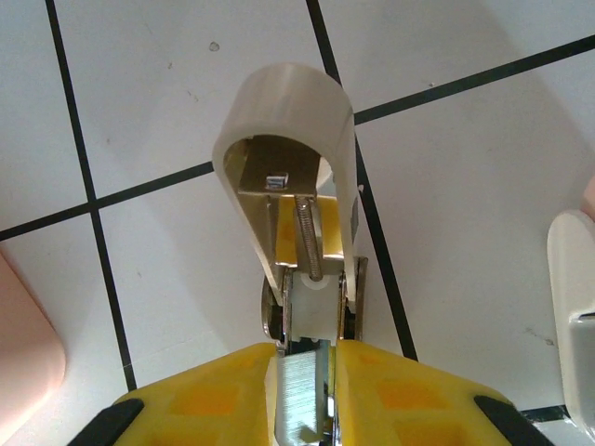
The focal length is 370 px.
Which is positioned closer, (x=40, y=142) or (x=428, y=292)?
(x=428, y=292)

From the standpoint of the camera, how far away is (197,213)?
0.428ft

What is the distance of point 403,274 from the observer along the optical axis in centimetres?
11.5

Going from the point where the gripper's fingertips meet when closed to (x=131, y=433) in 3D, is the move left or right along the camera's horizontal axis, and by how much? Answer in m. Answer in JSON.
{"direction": "left", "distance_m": 0.027}

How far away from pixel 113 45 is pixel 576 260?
0.167 m

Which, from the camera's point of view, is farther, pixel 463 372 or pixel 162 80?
pixel 162 80

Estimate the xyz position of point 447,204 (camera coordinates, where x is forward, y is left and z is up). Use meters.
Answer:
(0.112, -0.046, 0.007)

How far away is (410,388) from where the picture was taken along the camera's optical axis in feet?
0.230

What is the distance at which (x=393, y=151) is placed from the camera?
11.6cm

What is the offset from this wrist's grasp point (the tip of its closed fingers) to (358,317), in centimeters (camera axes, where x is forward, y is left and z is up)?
(1.0, -1.5, 0.9)

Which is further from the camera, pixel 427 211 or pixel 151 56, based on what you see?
pixel 151 56

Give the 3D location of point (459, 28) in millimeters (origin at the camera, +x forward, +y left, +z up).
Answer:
(113, -50, 62)

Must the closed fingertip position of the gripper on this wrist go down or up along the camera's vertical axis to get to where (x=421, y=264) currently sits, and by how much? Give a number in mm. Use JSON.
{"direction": "up", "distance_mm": 23}

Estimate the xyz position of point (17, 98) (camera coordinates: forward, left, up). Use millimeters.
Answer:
(149, 115, 53)

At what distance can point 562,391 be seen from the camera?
0.341ft

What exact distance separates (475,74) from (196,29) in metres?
0.097

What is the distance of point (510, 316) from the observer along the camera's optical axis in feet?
0.353

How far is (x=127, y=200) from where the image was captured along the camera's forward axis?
137 mm

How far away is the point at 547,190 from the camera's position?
10.6cm

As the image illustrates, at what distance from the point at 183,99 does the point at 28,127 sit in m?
0.070

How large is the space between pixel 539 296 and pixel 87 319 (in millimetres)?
155

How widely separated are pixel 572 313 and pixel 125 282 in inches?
5.59

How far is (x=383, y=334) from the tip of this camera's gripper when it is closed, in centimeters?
3.4

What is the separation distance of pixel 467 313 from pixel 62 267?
0.147 metres

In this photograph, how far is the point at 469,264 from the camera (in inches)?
4.35
